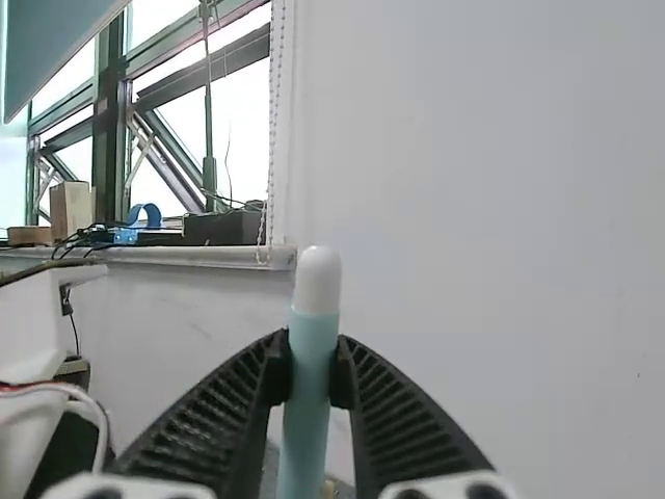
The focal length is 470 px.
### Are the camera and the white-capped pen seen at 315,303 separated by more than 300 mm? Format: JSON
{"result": false}

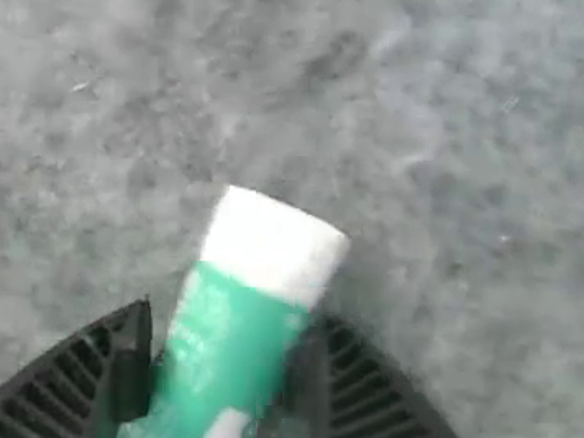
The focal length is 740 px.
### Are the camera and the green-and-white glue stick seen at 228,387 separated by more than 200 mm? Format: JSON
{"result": false}

